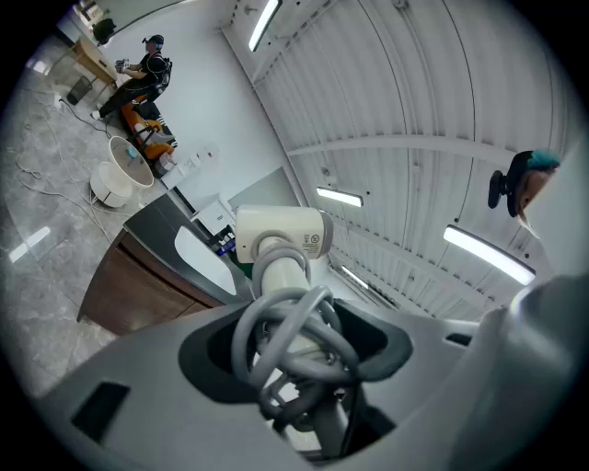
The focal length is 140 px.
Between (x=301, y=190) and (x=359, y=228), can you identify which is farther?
(x=301, y=190)

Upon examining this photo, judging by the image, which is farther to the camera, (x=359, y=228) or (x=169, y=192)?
(x=359, y=228)

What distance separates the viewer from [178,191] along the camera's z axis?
241.9cm

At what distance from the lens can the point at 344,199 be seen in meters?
2.307

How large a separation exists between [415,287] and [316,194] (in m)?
3.395

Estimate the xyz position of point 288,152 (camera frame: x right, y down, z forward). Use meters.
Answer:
(-0.155, -1.998, 3.085)

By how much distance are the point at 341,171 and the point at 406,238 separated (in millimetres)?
1668

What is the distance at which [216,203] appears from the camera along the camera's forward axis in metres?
2.576

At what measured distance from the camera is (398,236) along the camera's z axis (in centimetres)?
216.9

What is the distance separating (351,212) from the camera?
298.3cm

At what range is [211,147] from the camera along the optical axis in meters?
2.287

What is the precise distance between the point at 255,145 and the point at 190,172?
1562 mm

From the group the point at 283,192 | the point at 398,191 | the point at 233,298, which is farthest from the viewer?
the point at 283,192

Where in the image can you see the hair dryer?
(282, 236)

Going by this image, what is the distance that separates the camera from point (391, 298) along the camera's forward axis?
3561mm

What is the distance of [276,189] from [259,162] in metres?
0.871

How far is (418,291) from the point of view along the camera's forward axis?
7.681 ft

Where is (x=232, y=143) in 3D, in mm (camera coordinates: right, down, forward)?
(-1379, -2005, 2608)
